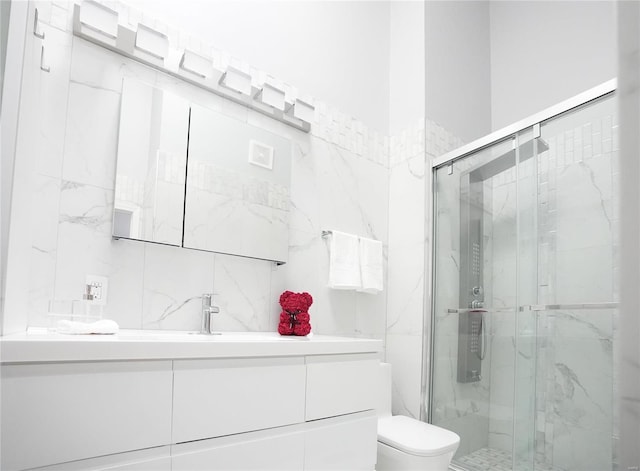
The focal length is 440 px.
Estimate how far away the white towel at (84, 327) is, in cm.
135.6
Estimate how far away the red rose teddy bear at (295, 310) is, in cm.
206.1
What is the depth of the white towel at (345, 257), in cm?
236.3
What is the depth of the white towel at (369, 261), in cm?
247.3
